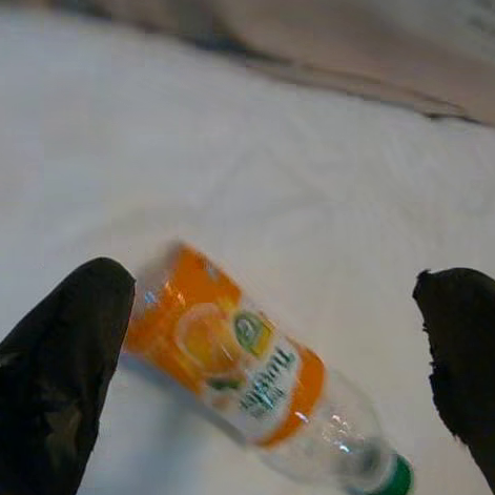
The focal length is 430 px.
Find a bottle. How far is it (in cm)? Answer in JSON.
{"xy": [246, 372], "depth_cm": 19.1}
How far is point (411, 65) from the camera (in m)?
0.498
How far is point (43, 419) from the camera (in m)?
0.061
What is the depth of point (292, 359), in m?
0.208
